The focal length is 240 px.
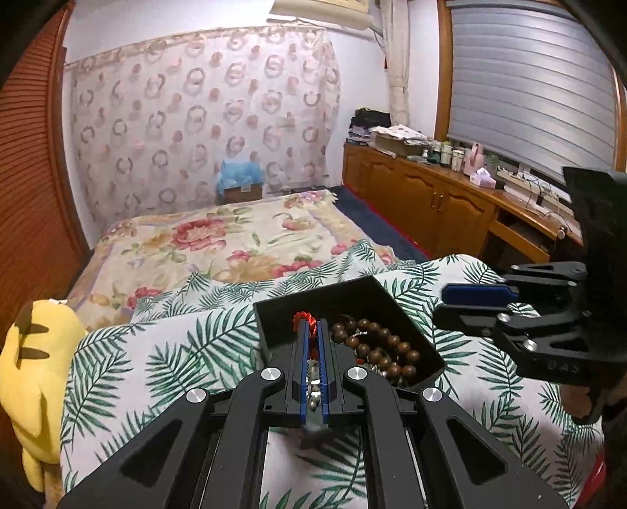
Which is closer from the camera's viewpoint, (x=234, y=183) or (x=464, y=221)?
(x=464, y=221)

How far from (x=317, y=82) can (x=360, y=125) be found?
549 millimetres

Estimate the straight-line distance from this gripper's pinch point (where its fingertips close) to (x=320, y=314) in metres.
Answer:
0.113

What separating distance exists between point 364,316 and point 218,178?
1.898m

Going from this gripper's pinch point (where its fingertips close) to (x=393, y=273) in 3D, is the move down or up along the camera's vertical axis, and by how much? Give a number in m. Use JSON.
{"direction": "up", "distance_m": 0.025}

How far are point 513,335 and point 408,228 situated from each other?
1647 millimetres

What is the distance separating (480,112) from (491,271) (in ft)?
5.376

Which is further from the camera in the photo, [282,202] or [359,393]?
[282,202]

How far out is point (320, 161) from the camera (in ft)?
6.609

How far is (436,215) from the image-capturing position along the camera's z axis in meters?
1.351

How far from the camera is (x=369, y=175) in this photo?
1.864 m

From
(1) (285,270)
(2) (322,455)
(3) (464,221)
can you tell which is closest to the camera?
(2) (322,455)

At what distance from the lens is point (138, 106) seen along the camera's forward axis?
1139 mm

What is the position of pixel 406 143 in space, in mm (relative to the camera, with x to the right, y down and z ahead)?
(638, -843, 1406)

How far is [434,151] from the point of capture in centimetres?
151.1

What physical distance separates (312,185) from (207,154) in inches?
37.76

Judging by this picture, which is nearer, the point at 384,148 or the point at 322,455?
the point at 322,455

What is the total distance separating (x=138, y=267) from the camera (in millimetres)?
759

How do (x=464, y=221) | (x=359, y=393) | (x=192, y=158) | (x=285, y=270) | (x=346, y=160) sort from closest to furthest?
(x=359, y=393), (x=285, y=270), (x=464, y=221), (x=192, y=158), (x=346, y=160)

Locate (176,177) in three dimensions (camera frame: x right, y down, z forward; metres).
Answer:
(-1.088, -0.710, 1.601)

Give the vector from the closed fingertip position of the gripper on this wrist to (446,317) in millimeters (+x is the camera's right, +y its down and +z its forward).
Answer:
(88, -1, 10)

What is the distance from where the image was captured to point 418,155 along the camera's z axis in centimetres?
149.9

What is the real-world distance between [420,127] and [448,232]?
1.038 m

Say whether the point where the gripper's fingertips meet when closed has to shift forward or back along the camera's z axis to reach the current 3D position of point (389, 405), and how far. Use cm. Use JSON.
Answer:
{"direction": "back", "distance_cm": 6.8}

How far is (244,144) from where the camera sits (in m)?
1.728

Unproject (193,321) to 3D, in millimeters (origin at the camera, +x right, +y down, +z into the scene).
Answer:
(-140, 65, 253)

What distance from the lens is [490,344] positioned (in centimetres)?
23.4
